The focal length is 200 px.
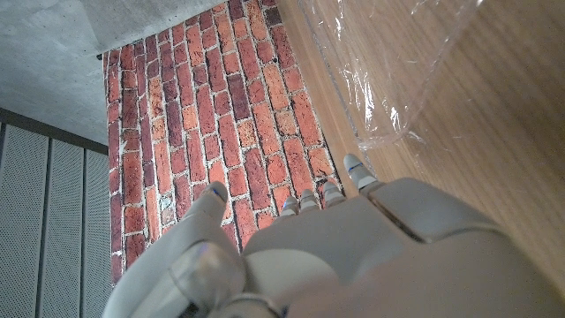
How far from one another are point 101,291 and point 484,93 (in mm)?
1766

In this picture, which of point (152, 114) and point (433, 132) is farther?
point (152, 114)

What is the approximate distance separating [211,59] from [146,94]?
0.305 metres

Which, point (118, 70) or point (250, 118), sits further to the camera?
point (118, 70)

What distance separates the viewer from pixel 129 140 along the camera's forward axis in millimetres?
780

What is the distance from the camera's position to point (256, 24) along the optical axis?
2.600 ft

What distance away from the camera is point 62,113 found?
1.187m

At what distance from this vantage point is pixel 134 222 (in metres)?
0.695

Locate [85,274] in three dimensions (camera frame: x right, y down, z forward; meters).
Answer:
(-1.139, 0.597, 1.159)

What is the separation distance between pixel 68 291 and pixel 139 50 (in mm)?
1252

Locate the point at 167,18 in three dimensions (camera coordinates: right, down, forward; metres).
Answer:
(-0.510, -0.619, 0.904)

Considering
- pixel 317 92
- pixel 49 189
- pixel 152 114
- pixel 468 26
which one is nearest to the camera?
pixel 468 26

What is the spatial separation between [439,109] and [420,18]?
0.063 meters

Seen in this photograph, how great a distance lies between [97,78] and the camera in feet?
3.463

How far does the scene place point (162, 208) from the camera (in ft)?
2.254

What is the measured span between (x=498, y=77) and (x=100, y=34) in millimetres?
1322

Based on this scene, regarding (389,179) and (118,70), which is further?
(118,70)

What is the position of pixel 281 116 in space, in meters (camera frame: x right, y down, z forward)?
(0.011, -0.152, 0.675)

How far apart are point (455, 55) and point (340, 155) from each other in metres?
0.378

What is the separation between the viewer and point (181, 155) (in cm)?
71.9

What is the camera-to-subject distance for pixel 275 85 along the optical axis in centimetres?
70.9

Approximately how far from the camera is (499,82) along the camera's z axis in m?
0.107

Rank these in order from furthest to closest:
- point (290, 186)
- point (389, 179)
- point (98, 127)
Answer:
point (98, 127), point (290, 186), point (389, 179)
